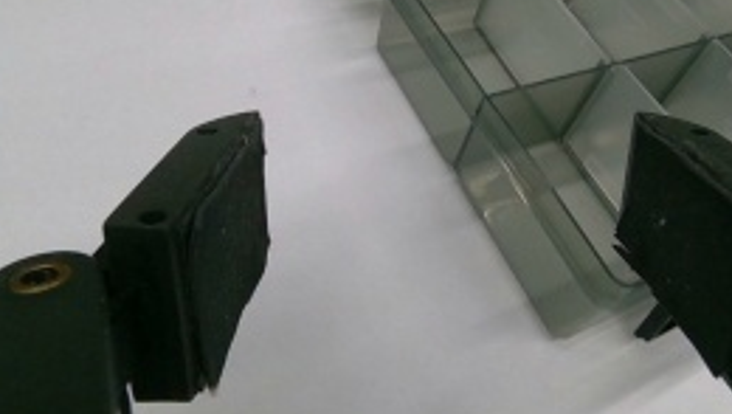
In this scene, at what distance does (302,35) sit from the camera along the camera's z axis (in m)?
0.229

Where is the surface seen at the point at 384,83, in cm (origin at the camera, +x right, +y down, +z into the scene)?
(0.7, -4.6, 22.2)

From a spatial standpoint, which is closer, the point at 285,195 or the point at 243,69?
the point at 285,195

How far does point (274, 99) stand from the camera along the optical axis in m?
0.212

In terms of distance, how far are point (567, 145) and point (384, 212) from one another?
0.073 m

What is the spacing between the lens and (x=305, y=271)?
0.593 feet

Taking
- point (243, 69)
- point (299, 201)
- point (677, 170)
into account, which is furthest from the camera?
point (243, 69)

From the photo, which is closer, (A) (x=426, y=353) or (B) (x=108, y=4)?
(A) (x=426, y=353)

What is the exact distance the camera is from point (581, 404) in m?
0.172

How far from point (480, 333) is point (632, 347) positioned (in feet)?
0.157

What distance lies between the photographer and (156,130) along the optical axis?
0.198 meters

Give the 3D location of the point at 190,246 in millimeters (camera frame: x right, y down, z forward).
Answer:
(-20, 4, 73)

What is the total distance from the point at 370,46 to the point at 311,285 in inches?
3.96

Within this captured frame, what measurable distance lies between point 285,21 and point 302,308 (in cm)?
11.5

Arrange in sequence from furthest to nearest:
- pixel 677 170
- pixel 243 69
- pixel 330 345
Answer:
pixel 243 69 → pixel 330 345 → pixel 677 170

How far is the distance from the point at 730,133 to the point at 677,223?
0.471 ft

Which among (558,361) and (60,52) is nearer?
(558,361)

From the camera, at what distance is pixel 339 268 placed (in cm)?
18.3

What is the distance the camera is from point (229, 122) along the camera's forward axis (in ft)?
0.326

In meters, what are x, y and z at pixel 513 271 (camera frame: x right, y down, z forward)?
(0.046, 0.020, 0.188)

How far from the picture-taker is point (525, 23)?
0.216 meters

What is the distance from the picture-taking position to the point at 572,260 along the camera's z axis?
0.493 feet
